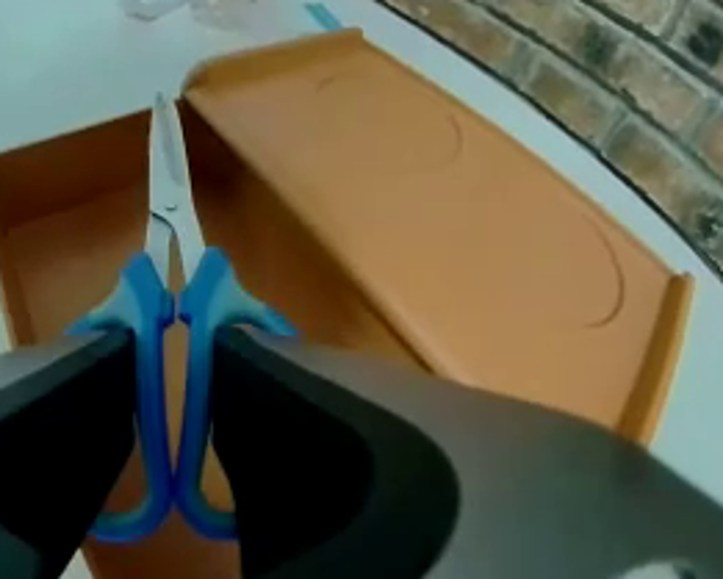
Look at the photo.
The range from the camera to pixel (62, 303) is 0.169 meters.
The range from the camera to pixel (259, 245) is 0.213 meters.
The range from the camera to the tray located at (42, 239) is 0.175 meters.
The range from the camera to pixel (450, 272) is 0.182 meters.
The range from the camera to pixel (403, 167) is 0.204 meters.
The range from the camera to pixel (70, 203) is 0.186 meters.
